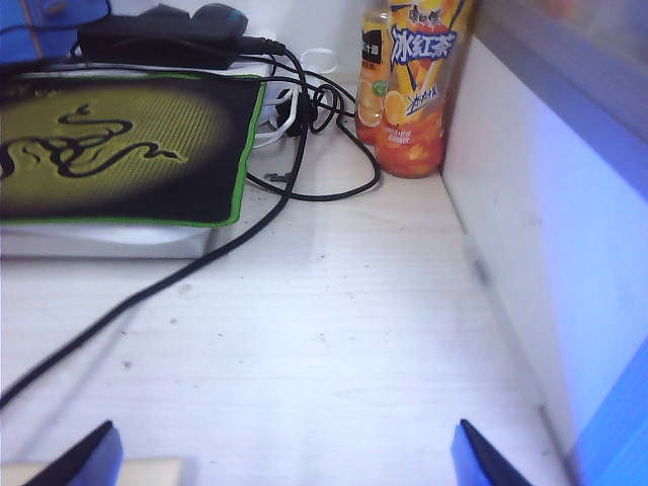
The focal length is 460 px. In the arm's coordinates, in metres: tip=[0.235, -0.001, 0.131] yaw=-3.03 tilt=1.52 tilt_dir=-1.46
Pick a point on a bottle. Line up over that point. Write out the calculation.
Bottle: at (426, 27)
Where the gripper would land: below the image
Gap right in the image ≈ 0.075 m
Gap up in the image ≈ 0.337 m
Image right, in the arm's axes = (cos(yaw), sin(yaw)) = (cos(-3.03), sin(-3.03)) = (-0.994, -0.111)
Image up, in the arm's axes = (-sin(yaw), cos(yaw)) = (0.111, -0.994)
Move = gap right × image right + gap up × image up = 0.075 × (-0.994, -0.111) + 0.337 × (0.111, -0.994) = (-0.037, -0.343) m
Target = tip + move = (0.235, -0.001) + (-0.037, -0.343) = (0.198, -0.344) m
Length of the move = √((-0.037)² + (-0.343)²) = 0.345 m
Lined up before the move (within 0.02 m)? 0.345 ≥ 0.02, so no
